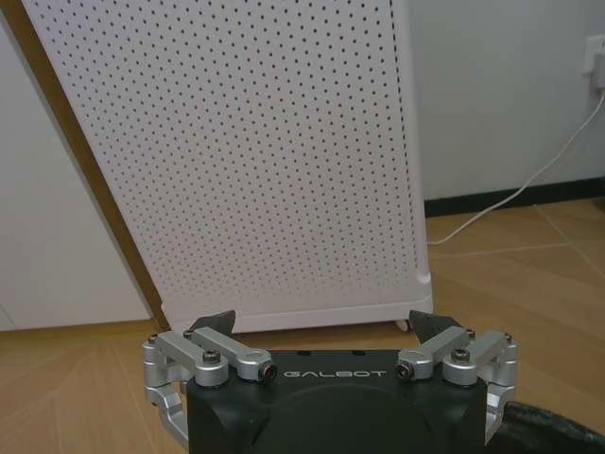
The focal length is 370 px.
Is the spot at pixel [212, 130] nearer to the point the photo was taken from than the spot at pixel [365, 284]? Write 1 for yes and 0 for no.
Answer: 1
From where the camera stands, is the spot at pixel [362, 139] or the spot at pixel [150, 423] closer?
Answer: The spot at pixel [362, 139].
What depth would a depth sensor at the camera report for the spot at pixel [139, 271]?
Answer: 827 mm.
